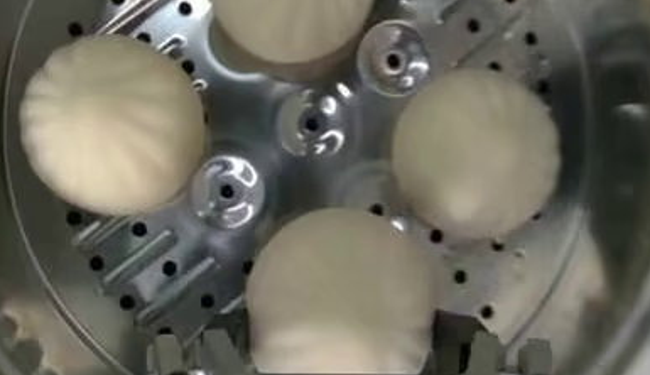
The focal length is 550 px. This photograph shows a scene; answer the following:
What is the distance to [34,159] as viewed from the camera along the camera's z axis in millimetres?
221

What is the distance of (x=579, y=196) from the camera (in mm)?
264

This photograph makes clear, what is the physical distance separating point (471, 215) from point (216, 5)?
0.142 metres

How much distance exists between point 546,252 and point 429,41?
0.381 ft

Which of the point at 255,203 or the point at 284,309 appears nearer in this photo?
the point at 284,309

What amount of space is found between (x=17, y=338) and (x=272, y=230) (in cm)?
11.4

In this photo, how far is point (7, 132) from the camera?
246mm

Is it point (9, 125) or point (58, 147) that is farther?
point (9, 125)

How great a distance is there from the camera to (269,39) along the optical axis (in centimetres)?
23.6

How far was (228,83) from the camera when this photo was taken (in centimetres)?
26.4

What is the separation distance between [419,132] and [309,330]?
0.312 ft

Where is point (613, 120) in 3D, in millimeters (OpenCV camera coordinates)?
(128, -30, 247)

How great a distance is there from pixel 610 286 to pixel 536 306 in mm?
55

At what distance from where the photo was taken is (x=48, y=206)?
251 mm

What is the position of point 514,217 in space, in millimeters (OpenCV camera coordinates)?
(80, 12, 235)

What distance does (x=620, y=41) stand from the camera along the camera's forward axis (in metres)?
0.236

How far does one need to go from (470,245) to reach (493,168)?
0.186 feet

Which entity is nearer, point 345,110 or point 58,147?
point 58,147

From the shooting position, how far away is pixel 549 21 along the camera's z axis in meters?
0.267

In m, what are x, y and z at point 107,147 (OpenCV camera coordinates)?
(-0.084, -0.015, 0.211)

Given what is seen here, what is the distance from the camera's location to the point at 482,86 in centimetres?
23.4
